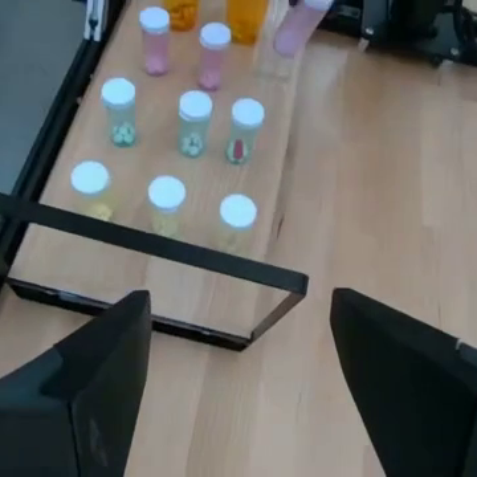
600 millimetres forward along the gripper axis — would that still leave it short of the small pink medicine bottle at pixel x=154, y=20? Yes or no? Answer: no
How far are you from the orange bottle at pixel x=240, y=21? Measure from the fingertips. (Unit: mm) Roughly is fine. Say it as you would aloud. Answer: four hundred seven millimetres
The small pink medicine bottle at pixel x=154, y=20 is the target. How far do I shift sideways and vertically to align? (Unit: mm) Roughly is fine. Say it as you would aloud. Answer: left sixty millimetres, up one hundred two millimetres
